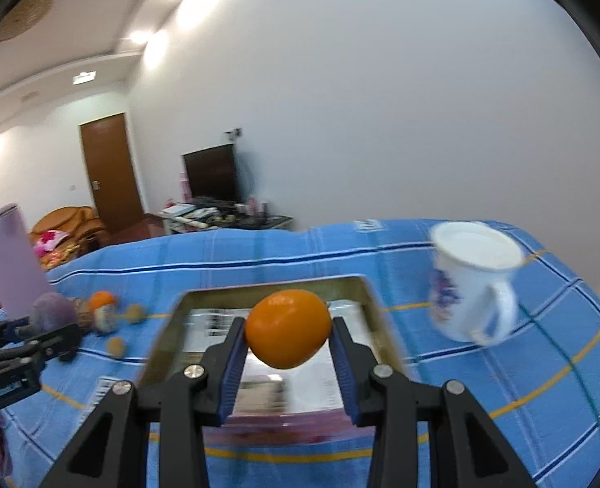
Measured in 3D, the distance from the point at column 359, row 212 to the point at column 232, row 445 is 1.3 meters.
The camera is separated from the point at column 210, row 111 by 1.8 meters.
The estimated depth of the point at column 216, row 173 from the camera is 1.8 meters.
The point at column 307, row 188 is at a depth of 1.5 meters.
The camera depth at the point at column 365, row 120 is 1.1 meters.
Seen from the camera, the point at column 328, row 105 lies further off than the point at column 232, row 445 by about 1.0 meters.
